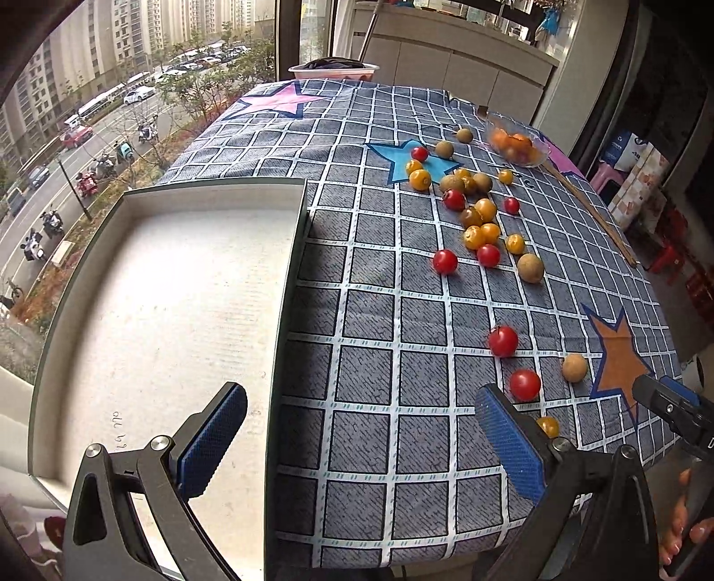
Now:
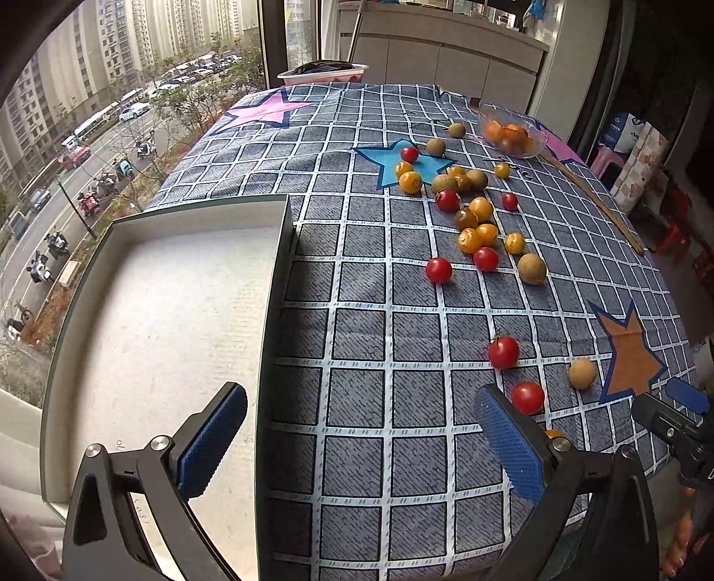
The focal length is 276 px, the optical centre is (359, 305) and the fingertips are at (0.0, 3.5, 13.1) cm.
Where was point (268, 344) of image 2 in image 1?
[282, 320]
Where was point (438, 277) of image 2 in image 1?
[444, 268]
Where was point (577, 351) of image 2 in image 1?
[570, 348]
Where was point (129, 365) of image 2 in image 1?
[131, 336]
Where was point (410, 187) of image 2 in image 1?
[420, 184]
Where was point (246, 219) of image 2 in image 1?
[260, 201]
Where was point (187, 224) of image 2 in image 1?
[198, 201]
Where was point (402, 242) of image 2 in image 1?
[411, 234]
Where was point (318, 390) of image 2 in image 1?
[328, 365]
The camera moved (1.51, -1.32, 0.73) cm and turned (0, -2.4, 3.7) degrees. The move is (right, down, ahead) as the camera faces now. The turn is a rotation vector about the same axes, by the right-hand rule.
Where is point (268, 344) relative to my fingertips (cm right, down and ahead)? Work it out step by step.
Same point in image 1: (282, 320)
Lens distortion: too large to triangulate
Depth by eye ≈ 15.2 cm
Right of the camera ≈ -5.3 cm
Down from the camera ≈ 2.3 cm
Offset = (right, down, depth) − fingertips = (-5.3, 2.3, 15.2) − (0.0, 3.5, 13.1) = (-5.3, -1.2, 2.1) cm
Between the fingers? no
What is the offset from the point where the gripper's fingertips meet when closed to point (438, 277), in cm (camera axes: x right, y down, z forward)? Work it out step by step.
Same point in image 1: (444, 268)
Lens distortion: too large to triangulate
Depth by eye ≈ 19.8 cm
Right of the camera ≈ 5.8 cm
Down from the camera ≈ -2.1 cm
Offset = (right, down, depth) − fingertips = (5.8, -2.1, 19.8) − (0.0, 3.5, 13.1) = (5.8, -5.6, 6.7) cm
Between the fingers? no
